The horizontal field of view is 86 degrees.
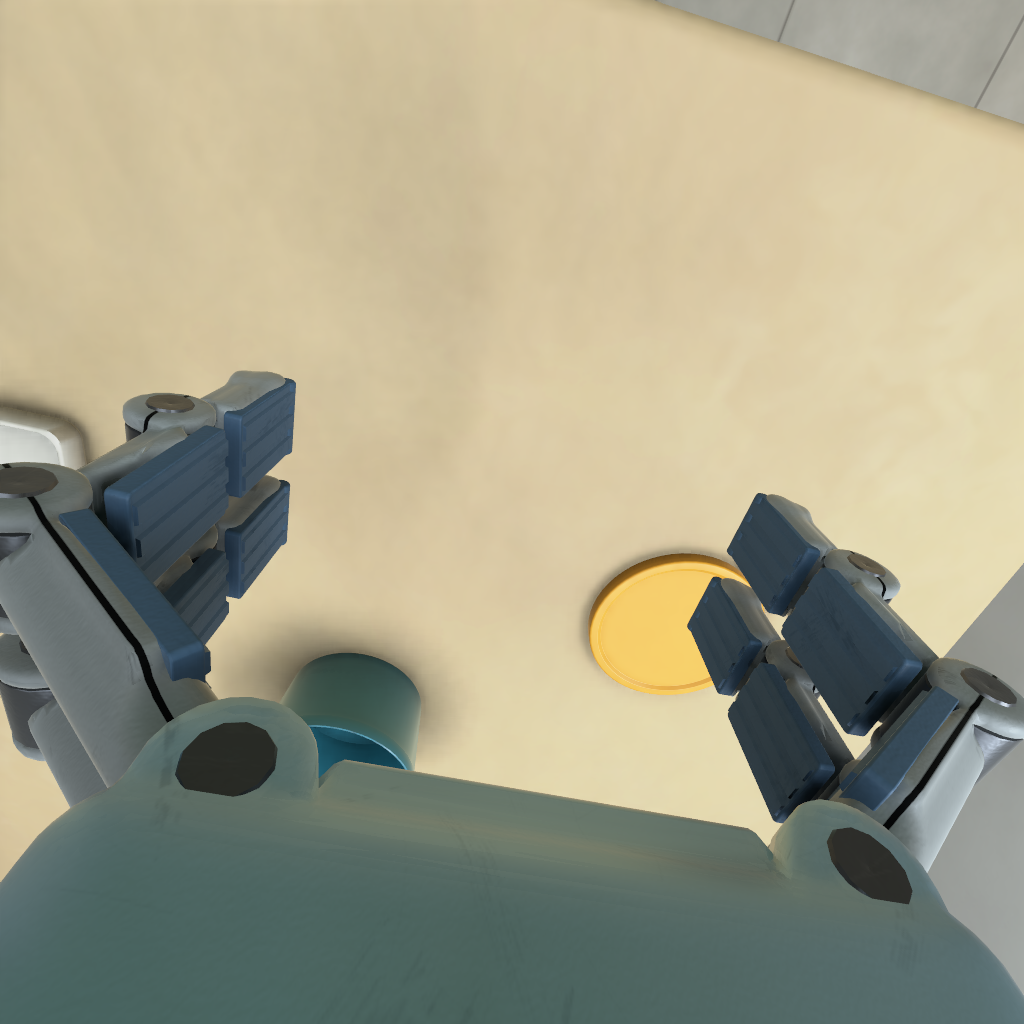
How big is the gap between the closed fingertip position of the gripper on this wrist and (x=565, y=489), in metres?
0.147

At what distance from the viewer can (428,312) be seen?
25.0 cm

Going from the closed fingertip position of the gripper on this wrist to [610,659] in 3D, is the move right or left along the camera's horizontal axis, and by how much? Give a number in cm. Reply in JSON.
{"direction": "right", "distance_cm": 6.1}

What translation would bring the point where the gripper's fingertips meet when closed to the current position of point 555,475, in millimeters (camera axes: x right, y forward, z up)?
(22, 139, 21)

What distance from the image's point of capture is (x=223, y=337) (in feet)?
0.843

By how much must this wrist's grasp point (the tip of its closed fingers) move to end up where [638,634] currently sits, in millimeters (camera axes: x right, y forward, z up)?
(76, 182, -73)

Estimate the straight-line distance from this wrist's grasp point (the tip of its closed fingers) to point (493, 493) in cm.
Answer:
14.6

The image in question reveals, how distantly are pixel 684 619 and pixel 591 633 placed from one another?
56 millimetres

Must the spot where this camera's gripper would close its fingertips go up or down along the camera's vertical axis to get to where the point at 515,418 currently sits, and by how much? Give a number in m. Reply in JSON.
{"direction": "up", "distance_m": 0.048}

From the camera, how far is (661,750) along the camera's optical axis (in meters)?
0.391

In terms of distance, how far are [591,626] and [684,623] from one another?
5.6 centimetres

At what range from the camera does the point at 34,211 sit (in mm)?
233

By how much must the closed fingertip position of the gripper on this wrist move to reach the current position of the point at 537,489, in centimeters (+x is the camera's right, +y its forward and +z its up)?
(1.3, 14.4, 1.3)

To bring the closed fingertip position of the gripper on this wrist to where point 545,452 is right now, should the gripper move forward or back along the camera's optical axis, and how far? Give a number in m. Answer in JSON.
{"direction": "forward", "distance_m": 0.133}

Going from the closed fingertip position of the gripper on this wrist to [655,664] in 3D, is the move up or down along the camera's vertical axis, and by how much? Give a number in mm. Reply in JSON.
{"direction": "down", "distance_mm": 95}

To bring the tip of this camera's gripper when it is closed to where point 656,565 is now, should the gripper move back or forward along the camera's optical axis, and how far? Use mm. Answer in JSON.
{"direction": "forward", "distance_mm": 156}

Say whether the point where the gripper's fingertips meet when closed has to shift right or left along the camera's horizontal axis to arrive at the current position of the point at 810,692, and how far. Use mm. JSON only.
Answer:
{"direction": "right", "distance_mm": 67}

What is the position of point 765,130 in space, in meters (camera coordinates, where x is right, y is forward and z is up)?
(0.100, 0.214, 0.150)

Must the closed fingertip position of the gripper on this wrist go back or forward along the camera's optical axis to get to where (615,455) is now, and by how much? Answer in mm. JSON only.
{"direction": "forward", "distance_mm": 133}

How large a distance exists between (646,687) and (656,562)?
0.094 meters
